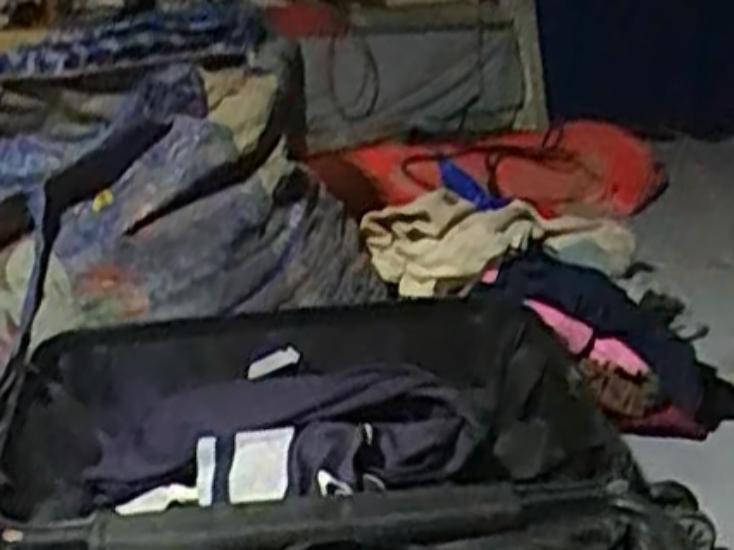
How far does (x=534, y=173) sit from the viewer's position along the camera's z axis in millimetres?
1743

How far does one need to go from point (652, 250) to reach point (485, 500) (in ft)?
2.558

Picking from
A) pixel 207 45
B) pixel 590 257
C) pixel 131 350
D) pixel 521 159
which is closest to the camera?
pixel 131 350

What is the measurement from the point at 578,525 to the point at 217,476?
290 millimetres

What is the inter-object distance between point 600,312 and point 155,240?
1.594ft

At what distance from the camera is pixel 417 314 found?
1.253m

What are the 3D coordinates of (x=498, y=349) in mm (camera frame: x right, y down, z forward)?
(130, 73, 1178)

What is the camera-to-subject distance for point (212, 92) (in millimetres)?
1236

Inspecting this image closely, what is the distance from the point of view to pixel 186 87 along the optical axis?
1167 millimetres

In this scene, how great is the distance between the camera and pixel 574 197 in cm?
167.6

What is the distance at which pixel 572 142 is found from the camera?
1.632 meters

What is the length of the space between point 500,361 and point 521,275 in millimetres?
101

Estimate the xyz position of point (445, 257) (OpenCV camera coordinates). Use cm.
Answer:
(9.1, -2.0, 138.7)

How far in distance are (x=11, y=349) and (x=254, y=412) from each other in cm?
27.0

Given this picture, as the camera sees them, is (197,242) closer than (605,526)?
No

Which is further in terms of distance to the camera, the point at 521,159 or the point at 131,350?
the point at 521,159

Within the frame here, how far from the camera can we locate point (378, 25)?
1.731 metres

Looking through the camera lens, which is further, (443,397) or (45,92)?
(45,92)

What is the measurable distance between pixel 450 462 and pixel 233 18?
57.1 cm

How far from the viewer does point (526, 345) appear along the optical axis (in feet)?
3.764

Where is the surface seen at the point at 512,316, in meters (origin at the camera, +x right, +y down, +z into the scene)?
(0.138, 0.040, 1.137)

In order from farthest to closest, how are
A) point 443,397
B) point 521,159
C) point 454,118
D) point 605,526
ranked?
point 454,118
point 521,159
point 443,397
point 605,526

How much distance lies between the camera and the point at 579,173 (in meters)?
1.636
